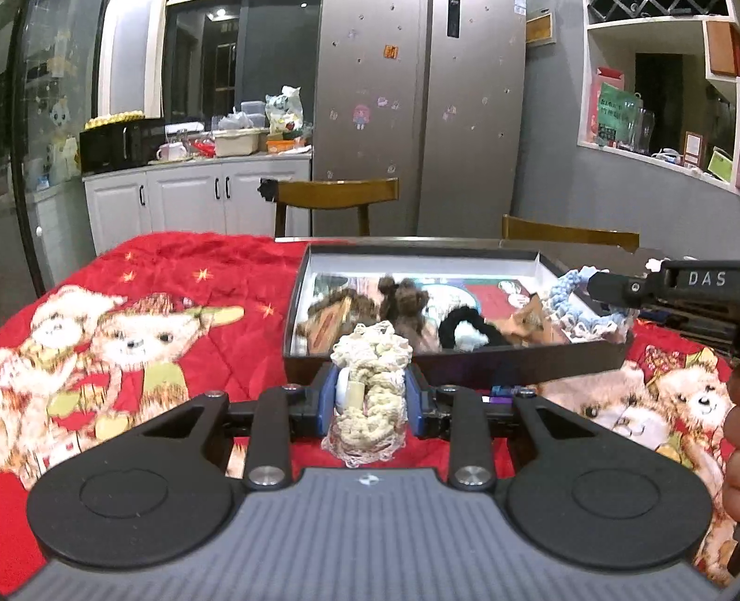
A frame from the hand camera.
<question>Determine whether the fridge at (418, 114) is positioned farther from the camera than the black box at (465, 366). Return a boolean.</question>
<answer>True</answer>
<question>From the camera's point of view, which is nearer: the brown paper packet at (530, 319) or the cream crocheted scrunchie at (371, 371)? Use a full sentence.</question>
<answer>Of the brown paper packet at (530, 319) and the cream crocheted scrunchie at (371, 371), the camera is closer to the cream crocheted scrunchie.</answer>
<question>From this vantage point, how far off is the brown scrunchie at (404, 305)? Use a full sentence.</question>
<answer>The estimated depth of the brown scrunchie at (404, 305) from the camera is 31.5 centimetres.</answer>
